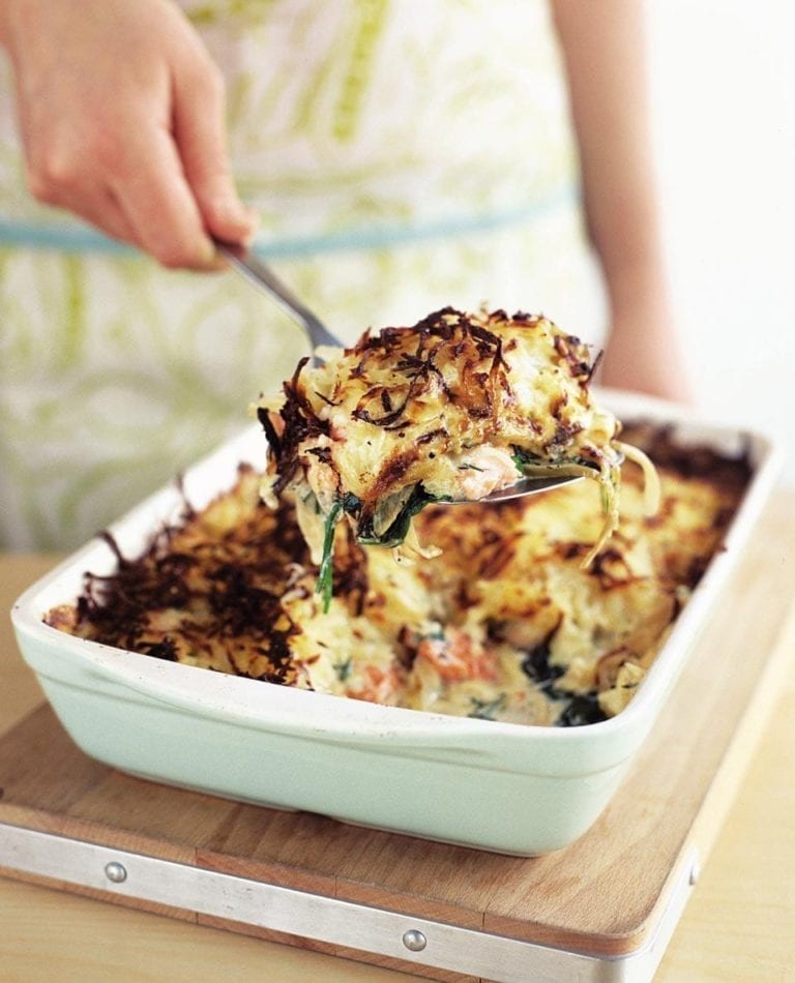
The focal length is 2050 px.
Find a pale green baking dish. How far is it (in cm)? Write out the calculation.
Pixel: (359, 735)
Endpoints: (54, 709), (665, 698)
Apparent size = sqrt((665 - 54)^2 + (709 - 698)^2) = 611 px
Physical size ≈ 19.5 cm
Depth = focal length * physical size / apparent size = 2050 * 19.5 / 611 = 65.4 cm
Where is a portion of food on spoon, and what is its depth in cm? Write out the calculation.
Pixel: (437, 425)
Endpoints: (269, 456), (592, 400)
Apparent size = sqrt((592 - 269)^2 + (456 - 400)^2) = 328 px
Physical size ≈ 10.7 cm
Depth = focal length * physical size / apparent size = 2050 * 10.7 / 328 = 66.9 cm
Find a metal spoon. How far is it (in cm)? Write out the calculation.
Pixel: (327, 337)
Endpoints: (215, 244), (535, 493)
Apparent size = sqrt((535 - 215)^2 + (493 - 244)^2) = 405 px
Physical size ≈ 15.4 cm
Depth = focal length * physical size / apparent size = 2050 * 15.4 / 405 = 78.0 cm
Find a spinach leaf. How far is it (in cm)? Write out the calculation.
Pixel: (328, 557)
Endpoints: (323, 612), (334, 502)
Apparent size = sqrt((334 - 323)^2 + (612 - 502)^2) = 111 px
Physical size ≈ 3.7 cm
Depth = focal length * physical size / apparent size = 2050 * 3.7 / 111 = 68.3 cm
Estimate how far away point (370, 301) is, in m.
0.990
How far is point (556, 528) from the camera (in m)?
0.799
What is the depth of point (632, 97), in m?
1.016
